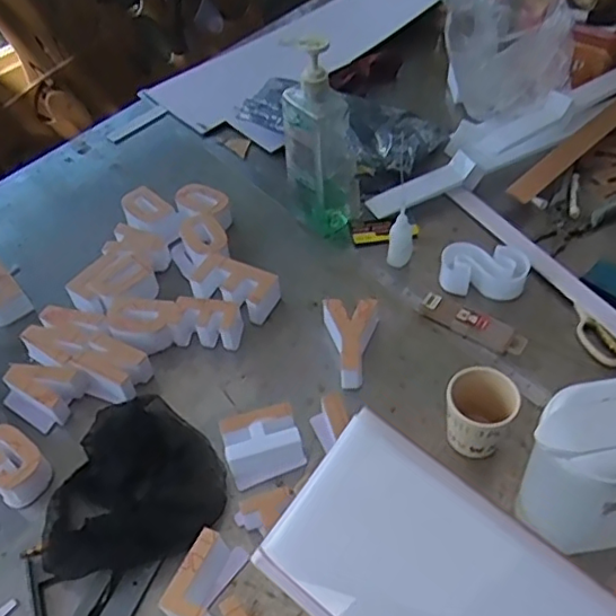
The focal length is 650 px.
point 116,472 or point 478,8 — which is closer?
point 116,472

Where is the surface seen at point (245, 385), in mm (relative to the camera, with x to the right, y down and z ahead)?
(-79, 97, 816)

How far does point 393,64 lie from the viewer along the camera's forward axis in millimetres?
1299

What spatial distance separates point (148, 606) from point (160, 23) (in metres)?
2.022

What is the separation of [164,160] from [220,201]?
8.70 inches

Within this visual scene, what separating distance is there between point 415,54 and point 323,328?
2.948 feet

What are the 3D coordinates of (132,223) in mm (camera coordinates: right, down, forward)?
(-270, -129, 997)

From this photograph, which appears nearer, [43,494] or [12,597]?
[12,597]

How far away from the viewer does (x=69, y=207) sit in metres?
1.090

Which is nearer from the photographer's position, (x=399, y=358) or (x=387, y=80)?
(x=399, y=358)

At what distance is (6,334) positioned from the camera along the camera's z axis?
0.895 metres

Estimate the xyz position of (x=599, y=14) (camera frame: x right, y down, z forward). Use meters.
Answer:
(0.525, -0.529, 1.167)

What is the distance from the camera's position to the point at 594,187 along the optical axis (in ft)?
3.395

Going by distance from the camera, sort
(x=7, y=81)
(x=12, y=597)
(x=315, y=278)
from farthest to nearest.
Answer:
(x=7, y=81) > (x=315, y=278) > (x=12, y=597)

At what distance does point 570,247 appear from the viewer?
93.2 cm

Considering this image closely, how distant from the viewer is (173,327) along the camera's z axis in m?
0.838

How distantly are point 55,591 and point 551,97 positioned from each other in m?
1.018

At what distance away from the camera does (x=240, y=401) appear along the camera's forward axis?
2.630 ft

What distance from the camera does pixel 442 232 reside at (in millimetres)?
977

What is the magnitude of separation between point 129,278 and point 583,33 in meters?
0.892

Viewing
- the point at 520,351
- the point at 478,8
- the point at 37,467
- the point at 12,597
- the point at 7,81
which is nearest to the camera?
the point at 12,597

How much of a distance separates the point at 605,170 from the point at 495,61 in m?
0.260

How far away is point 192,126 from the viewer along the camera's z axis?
121.5 centimetres
